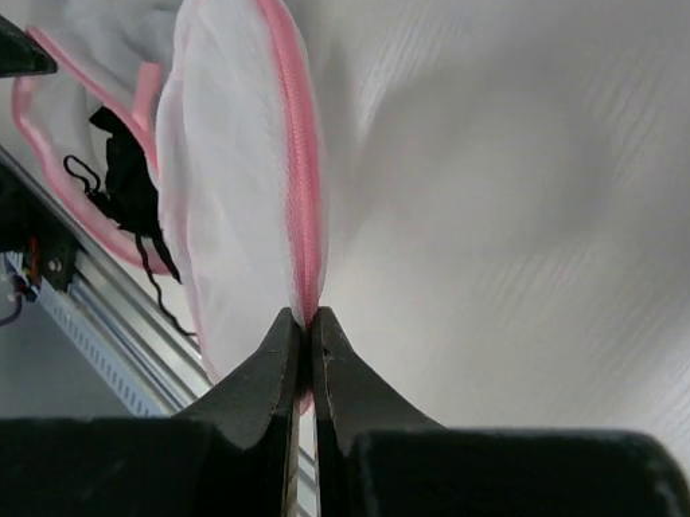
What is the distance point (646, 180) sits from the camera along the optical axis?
22.1cm

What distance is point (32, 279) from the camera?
57.2 cm

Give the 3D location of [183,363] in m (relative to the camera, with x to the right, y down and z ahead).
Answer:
(-0.138, 0.089, 0.444)

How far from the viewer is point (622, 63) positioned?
21.6 cm

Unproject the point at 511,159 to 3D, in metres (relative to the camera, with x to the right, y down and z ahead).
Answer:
(0.078, -0.047, 0.251)

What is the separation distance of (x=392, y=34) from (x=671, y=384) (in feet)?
0.690

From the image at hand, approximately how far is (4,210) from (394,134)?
1.482 ft

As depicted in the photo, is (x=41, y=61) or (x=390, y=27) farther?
(x=41, y=61)

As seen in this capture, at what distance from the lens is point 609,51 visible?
218mm

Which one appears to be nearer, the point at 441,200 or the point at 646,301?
the point at 646,301

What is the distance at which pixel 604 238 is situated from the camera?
0.771 feet

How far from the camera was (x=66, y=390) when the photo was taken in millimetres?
591

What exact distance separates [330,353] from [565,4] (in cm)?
19.8

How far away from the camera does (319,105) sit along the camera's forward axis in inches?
12.09

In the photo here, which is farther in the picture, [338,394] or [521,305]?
[521,305]

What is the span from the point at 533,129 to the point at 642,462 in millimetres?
230

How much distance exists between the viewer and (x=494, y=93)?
248mm

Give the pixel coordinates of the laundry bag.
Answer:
[227,188]
